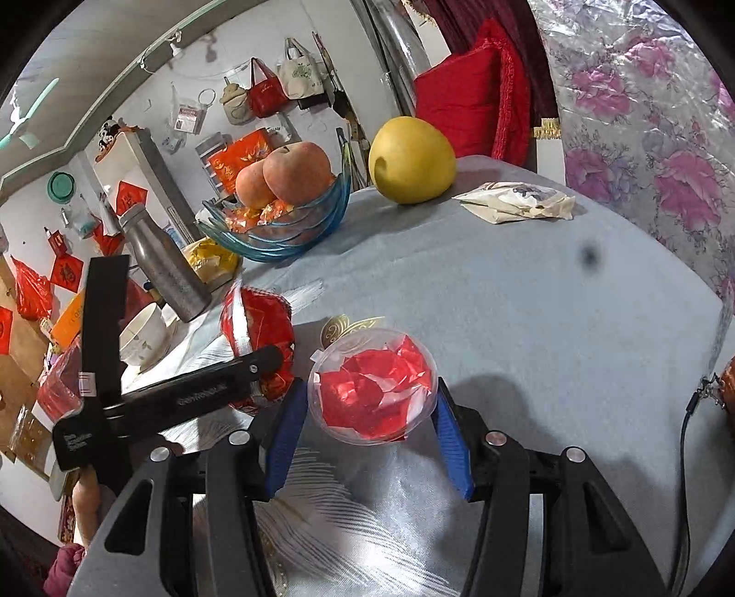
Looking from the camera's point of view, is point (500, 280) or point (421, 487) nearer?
point (421, 487)

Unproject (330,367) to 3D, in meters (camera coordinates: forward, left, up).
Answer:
(0.133, 0.019, -0.026)

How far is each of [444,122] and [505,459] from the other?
0.882 m

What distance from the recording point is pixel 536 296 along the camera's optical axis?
186 millimetres

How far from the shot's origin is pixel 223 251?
470 mm

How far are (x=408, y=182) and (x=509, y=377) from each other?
0.285 m

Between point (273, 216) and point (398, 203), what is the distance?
0.181 metres

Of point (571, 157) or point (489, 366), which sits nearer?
point (489, 366)

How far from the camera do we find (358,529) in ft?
0.379

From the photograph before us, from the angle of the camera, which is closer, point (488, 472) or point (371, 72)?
point (488, 472)

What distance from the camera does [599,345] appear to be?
0.136 metres

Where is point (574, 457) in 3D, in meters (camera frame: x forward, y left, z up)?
(0.062, -0.063, -0.045)

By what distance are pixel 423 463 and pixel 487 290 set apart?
0.459ft

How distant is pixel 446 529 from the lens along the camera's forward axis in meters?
0.102

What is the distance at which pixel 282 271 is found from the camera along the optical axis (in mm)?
371

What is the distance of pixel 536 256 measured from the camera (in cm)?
21.8

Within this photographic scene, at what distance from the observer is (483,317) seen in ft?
0.635

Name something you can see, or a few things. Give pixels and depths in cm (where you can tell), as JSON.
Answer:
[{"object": "bag", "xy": [257, 322], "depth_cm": 19.6}, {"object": "pale wrapper", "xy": [519, 202], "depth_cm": 25.8}, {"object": "clear plastic cup", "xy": [372, 381]}]
